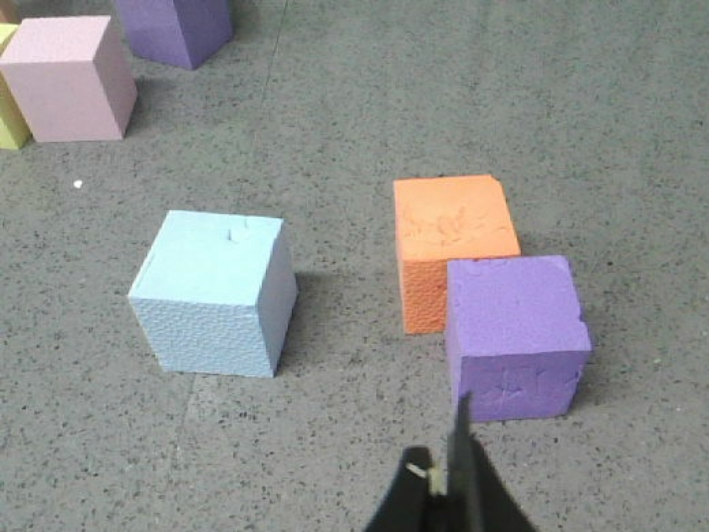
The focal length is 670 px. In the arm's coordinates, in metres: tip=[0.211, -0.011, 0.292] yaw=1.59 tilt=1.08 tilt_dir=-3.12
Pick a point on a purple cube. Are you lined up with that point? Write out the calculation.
Purple cube: pixel (516, 330)
Where the gripper would land if it went straight down: below the picture
Error right in the picture ≈ 0.033 m
Error up in the picture ≈ 0.141 m
Picture right, in the arm's axes = (cos(yaw), sin(yaw)) = (cos(1.59), sin(1.59)) = (-0.019, 1.000)
Picture up, in the arm's axes = (-sin(yaw), cos(yaw)) = (-1.000, -0.019)
Move = error right * picture right + error up * picture up = 0.033 * (-0.019, 1.000) + 0.141 * (-1.000, -0.019) = (-0.142, 0.030) m
Target = tip + move = (0.211, -0.011) + (-0.142, 0.030) = (0.069, 0.019) m
Distance to move = sqrt((-0.142)^2 + 0.030^2) = 0.145 m
Lined up (within 0.02 m)? 0.145 >= 0.02, so no
